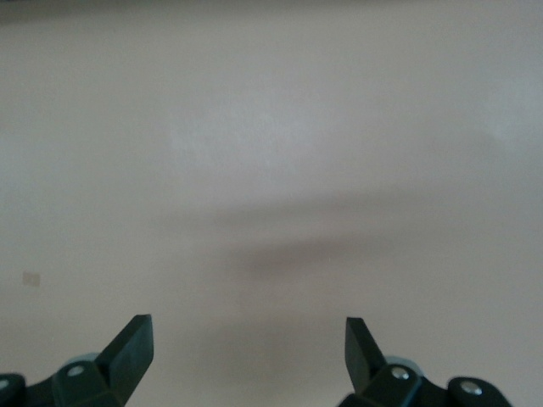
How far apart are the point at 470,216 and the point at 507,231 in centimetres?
7.2

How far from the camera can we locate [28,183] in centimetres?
55.5

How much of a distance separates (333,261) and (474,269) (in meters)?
0.252

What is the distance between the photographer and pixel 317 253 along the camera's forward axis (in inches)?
22.51

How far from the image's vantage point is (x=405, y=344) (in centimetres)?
59.1

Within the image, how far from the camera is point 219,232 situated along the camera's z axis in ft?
1.856

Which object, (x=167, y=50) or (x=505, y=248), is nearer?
(x=167, y=50)

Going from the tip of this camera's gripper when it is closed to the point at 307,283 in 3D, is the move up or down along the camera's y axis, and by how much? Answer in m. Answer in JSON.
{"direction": "down", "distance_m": 0.079}

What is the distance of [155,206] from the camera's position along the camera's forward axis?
0.560m

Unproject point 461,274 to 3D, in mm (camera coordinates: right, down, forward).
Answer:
(332, 123, 577)

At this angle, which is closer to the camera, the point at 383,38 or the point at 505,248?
the point at 383,38

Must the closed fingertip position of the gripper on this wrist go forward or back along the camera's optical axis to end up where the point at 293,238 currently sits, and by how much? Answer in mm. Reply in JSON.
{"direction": "forward", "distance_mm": 404}

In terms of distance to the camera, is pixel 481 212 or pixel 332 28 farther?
pixel 481 212

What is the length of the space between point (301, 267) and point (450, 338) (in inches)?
11.98

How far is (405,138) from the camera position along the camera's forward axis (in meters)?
0.550

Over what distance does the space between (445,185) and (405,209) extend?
0.077m

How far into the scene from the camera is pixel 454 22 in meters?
0.528

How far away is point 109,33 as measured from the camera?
0.527 meters

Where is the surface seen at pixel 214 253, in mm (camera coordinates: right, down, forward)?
(-103, 84, 570)

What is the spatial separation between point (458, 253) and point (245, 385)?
17.76 inches

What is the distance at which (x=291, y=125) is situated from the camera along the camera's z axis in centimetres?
54.6

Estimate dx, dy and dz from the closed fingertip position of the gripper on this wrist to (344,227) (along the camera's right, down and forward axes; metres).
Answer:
(0.134, -0.020, 0.403)

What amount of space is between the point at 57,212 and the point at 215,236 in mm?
276

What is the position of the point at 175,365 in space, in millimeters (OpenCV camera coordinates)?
(-179, 292, 594)

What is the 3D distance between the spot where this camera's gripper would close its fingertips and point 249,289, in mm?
424
